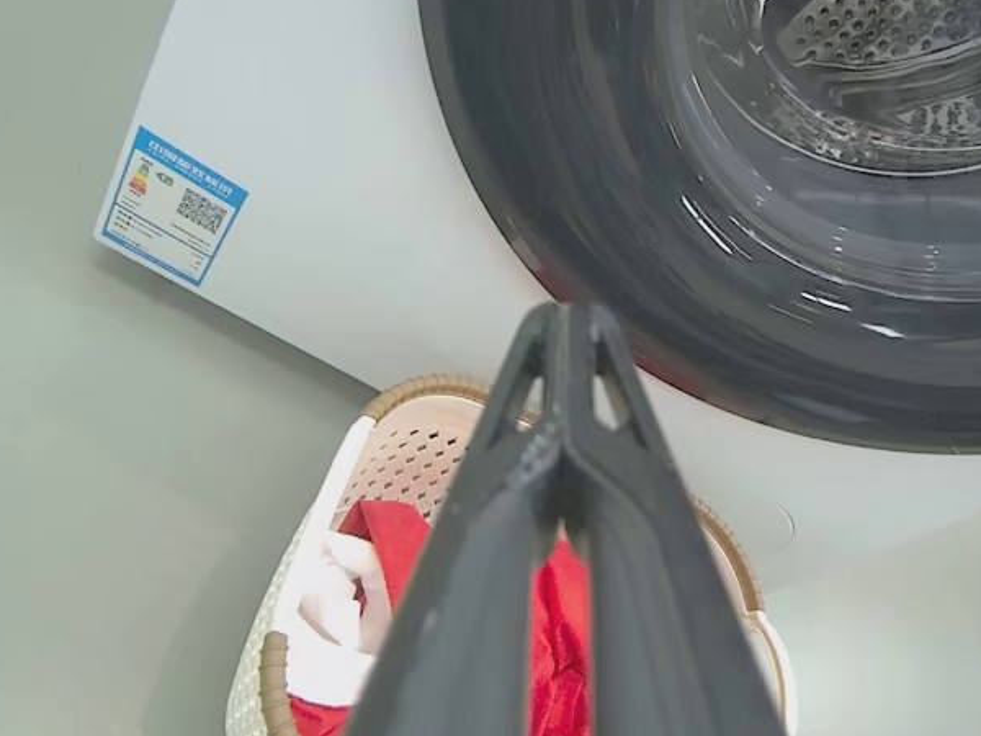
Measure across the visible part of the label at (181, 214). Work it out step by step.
Actual size ≈ 6.9 cm
Endpoints: (119, 180), (223, 238)
Size in pixels = √((223 - 119)² + (238 - 180)²) = 119 px
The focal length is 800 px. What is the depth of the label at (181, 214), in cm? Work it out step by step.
Depth = focal length · actual size / size in pixels = 800 · 6.9 / 119 = 46.4 cm
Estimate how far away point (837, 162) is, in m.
0.424
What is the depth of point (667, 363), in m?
0.446
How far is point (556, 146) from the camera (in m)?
0.370
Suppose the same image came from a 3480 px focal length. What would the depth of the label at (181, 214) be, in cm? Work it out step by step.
Depth = focal length · actual size / size in pixels = 3480 · 6.9 / 119 = 201.8 cm
